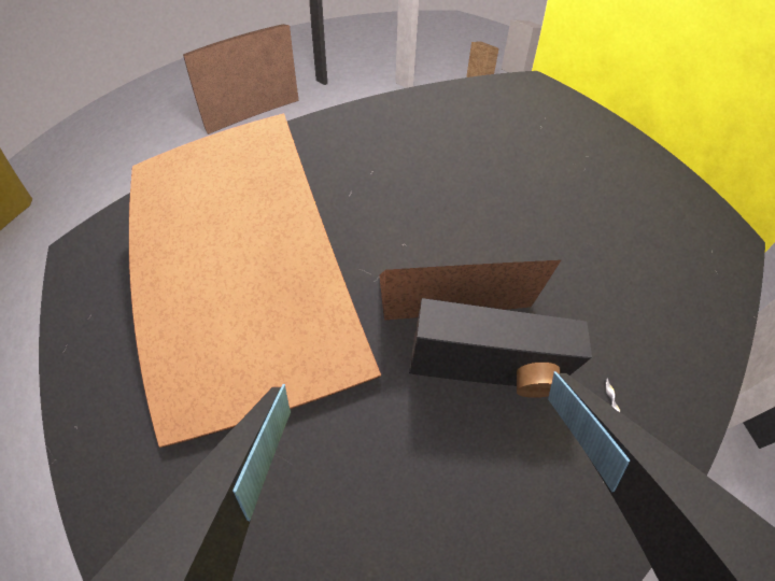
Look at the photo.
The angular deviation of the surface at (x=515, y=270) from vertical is 0°.
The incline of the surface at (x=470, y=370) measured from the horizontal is 90°.
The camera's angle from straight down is 34°.
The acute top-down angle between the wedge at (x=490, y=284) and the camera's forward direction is 83°.
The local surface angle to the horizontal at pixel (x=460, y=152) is 0°.
